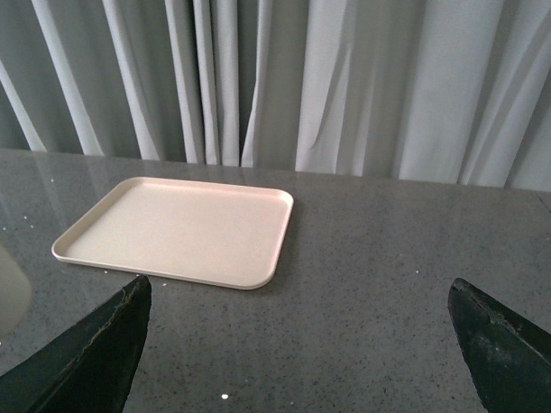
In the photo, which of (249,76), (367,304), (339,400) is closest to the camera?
(339,400)

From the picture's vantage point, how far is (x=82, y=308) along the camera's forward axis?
1.303ft

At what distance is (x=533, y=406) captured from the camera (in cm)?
7.2

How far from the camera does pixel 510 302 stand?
16.03 inches

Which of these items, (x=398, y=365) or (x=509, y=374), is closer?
(x=509, y=374)

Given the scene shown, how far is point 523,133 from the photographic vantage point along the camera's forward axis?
554 mm

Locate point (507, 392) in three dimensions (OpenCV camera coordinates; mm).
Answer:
(51, 41, 79)

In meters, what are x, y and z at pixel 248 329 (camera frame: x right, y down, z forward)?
(-0.028, 0.129, 0.376)

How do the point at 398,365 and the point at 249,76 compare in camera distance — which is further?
the point at 249,76

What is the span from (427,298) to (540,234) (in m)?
0.24

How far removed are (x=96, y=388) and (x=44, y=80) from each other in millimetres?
816

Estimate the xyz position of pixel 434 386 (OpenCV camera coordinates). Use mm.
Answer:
(143, 162, 323)

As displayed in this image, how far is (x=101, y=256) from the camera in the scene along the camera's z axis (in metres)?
0.47

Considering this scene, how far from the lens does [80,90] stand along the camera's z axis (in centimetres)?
66.3

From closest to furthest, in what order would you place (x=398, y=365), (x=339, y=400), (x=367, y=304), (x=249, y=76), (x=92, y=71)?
(x=339, y=400), (x=398, y=365), (x=367, y=304), (x=249, y=76), (x=92, y=71)

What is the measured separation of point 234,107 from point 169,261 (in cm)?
30.5

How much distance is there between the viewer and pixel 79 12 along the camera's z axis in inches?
24.19

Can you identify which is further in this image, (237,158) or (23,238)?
(237,158)

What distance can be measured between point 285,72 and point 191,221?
29.5cm

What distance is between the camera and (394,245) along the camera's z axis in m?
0.49

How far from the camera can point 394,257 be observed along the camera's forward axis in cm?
47.3

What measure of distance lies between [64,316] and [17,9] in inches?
22.79

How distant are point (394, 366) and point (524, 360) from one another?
0.30m
